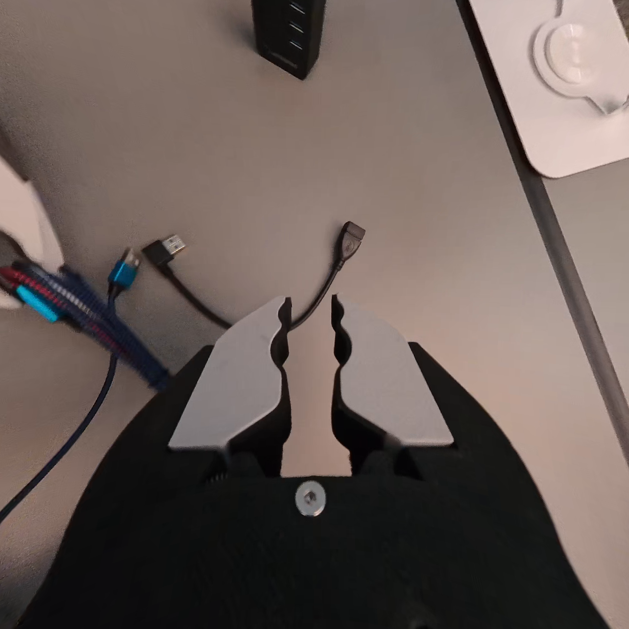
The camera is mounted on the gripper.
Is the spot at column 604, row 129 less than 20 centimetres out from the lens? No
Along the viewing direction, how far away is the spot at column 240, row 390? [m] 0.077
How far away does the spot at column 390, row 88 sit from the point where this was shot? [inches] 9.7
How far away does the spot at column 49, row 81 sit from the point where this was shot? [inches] 8.2
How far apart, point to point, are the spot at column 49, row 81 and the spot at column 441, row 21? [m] 0.355
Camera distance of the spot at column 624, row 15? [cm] 126.6
